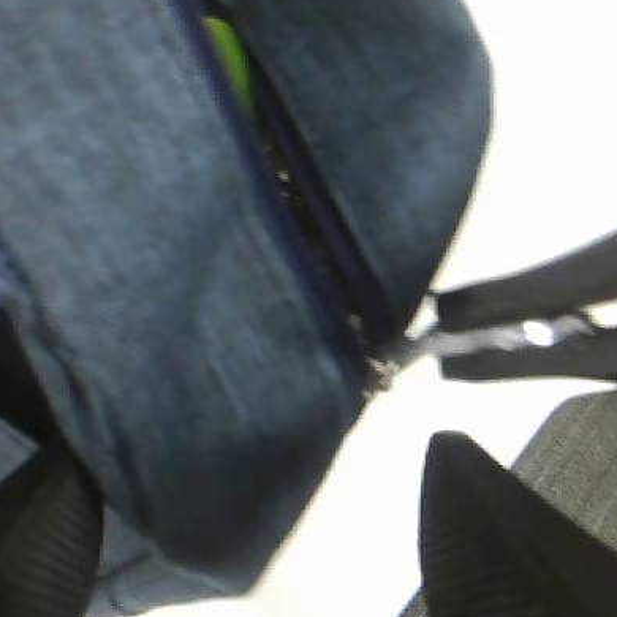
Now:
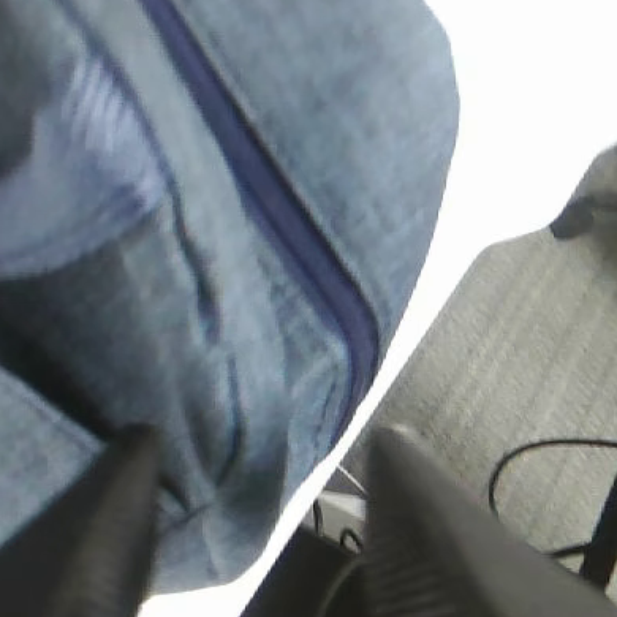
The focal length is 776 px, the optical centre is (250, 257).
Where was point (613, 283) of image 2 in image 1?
out of view
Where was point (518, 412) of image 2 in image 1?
hidden
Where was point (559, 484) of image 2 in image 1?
out of view
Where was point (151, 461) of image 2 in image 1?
on the gripper
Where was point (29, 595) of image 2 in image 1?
on the gripper
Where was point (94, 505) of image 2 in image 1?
on the gripper
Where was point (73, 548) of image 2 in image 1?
on the gripper
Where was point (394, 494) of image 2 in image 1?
on the gripper
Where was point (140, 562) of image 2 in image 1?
on the gripper
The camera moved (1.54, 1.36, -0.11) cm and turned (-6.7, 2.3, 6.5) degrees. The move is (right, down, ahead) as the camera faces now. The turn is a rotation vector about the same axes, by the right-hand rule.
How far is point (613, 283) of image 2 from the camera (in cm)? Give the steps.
Same point in image 1: out of view, so can't triangulate
Depth by eye ~ 157.7 cm
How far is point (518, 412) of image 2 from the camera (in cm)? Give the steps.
Same point in image 1: hidden, so can't triangulate
Depth by eye ~ 139.5 cm
